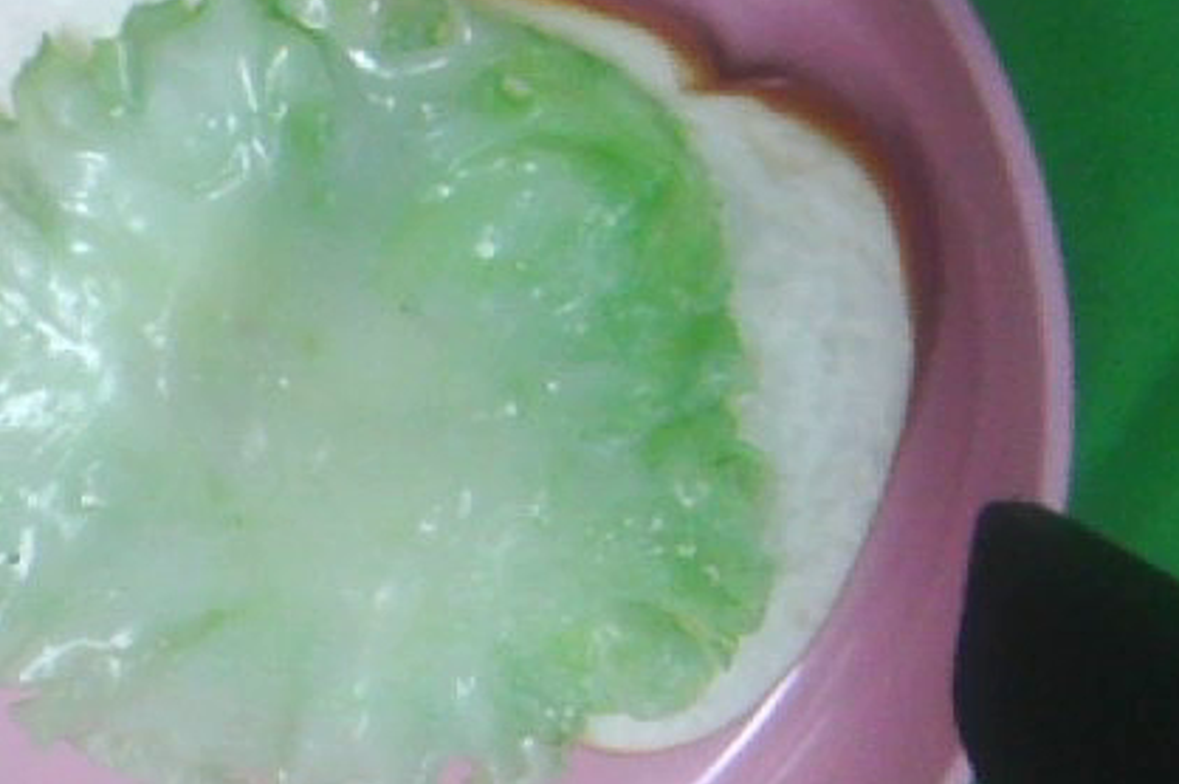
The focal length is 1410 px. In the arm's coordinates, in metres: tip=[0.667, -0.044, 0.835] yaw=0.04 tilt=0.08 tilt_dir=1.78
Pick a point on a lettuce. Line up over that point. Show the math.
Lettuce: at (320, 427)
Going straight down, the gripper lands at: (400, 382)
Offset right in the picture ~ -0.010 m
Offset up in the picture ~ -0.007 m
Picture right, in the arm's axes = (cos(yaw), sin(yaw)) = (cos(0.04), sin(0.04)) = (0.999, 0.040)
Picture up, in the arm's axes = (-sin(yaw), cos(yaw)) = (-0.040, 0.999)
Move = offset right * picture right + offset up * picture up = -0.010 * (0.999, 0.040) + (-0.007) * (-0.040, 0.999) = (-0.010, -0.007) m
Target = tip + move = (0.667, -0.044) + (-0.010, -0.007) = (0.657, -0.051) m
Distance to move = sqrt((-0.010)**2 + (-0.007)**2) = 0.012 m
Lined up before the move (within 0.02 m)? 0.012 < 0.02, so yes
